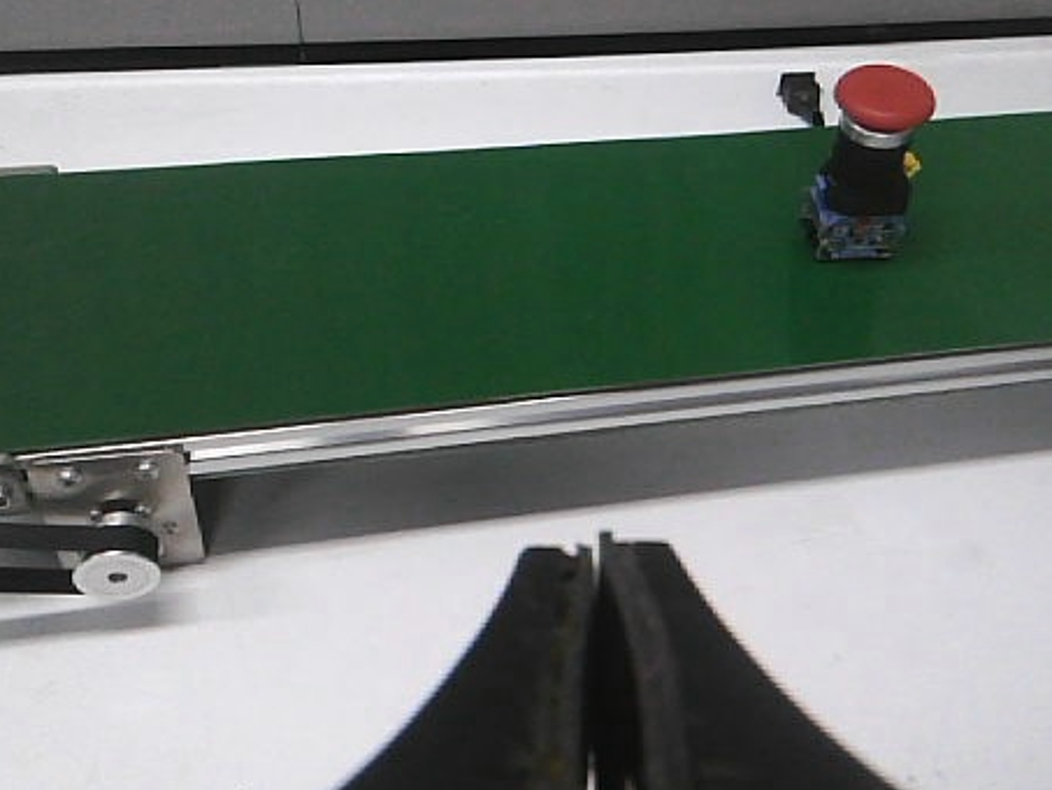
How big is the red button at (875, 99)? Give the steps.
Real span: about 3.6 cm
Opposite edges: (837, 99), (934, 99)
Apparent span = 934 - 837 = 97 px
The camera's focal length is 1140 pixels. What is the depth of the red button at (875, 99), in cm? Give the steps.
Distance from the camera = focal length * real span / apparent span = 1140 * 3.6 / 97 = 42.3 cm
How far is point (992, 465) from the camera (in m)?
0.494
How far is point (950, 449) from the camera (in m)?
0.499
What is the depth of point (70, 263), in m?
0.439
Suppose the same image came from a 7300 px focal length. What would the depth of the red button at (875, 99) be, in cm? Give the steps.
Distance from the camera = focal length * real span / apparent span = 7300 * 3.6 / 97 = 270.9 cm
